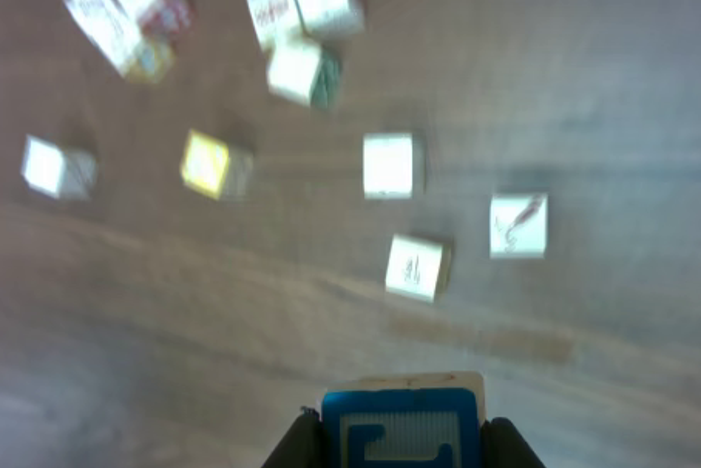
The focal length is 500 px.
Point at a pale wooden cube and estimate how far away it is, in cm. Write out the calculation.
Location: (516, 209)
Edge pixels: (518, 195), (518, 257)
Span in the image = 257 − 195 = 62 px
Real span ≈ 3.4 cm
Depth = focal length × real span ÷ span in the image = 500 × 3.4 ÷ 62 = 27.4 cm
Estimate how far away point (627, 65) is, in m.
0.28
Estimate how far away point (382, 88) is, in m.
0.32
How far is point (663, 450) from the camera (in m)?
0.29
